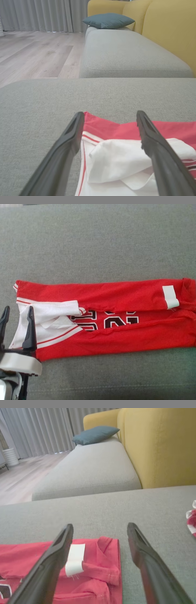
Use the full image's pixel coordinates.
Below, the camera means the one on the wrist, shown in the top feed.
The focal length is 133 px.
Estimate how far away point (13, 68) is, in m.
1.349
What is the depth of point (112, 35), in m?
1.045
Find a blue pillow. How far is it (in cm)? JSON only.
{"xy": [108, 20], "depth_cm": 146.1}
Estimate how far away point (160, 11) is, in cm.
106.1
